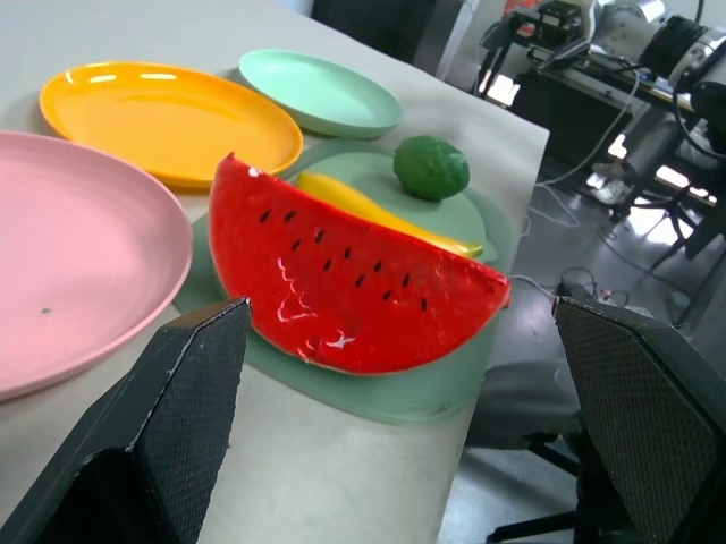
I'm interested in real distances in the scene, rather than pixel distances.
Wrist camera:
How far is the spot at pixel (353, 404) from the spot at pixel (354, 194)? ~6.4 inches
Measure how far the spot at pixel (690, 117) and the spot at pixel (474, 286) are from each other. ~18.6 inches
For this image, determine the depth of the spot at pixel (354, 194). ~12.8 inches
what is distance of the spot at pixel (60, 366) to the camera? ~6.8 inches
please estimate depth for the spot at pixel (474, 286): ~7.9 inches
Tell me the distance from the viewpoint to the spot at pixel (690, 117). ~19.6 inches
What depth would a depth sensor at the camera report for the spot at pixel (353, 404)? ~8.6 inches
